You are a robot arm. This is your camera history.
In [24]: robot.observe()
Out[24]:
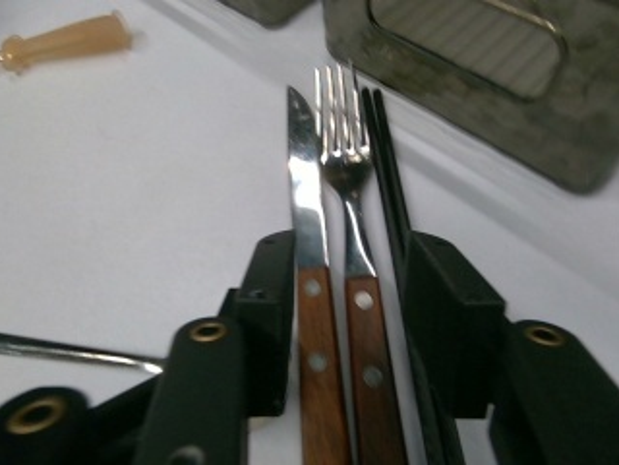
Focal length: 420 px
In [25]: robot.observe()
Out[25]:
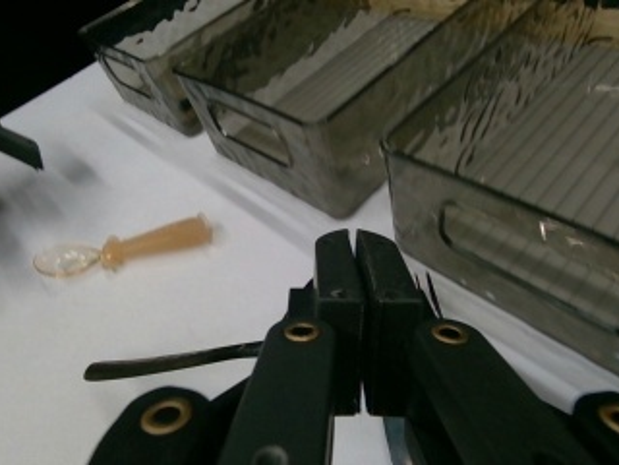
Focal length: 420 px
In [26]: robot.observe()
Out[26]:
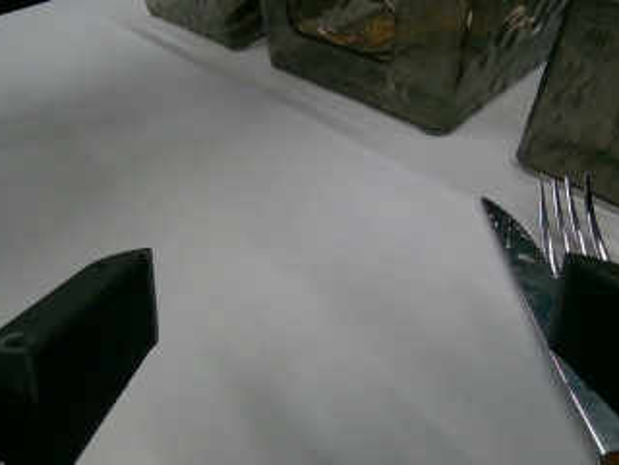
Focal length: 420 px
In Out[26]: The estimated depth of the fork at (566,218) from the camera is 17.9 centimeters.
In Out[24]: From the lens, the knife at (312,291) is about 15.7 centimeters away.
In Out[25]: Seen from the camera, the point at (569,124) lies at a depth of 27.2 centimeters.
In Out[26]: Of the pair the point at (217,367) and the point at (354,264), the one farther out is the point at (354,264).
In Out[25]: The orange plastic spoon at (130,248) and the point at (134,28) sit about 28.2 centimeters from each other.
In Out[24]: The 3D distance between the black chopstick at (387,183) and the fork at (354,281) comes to 5.0 centimeters.
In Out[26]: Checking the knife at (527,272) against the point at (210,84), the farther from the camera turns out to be the point at (210,84).
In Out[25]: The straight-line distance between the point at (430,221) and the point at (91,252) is 25.0 centimeters.
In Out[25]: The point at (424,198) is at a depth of 18.9 centimeters.
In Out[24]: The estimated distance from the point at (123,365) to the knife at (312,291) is 7.8 centimeters.
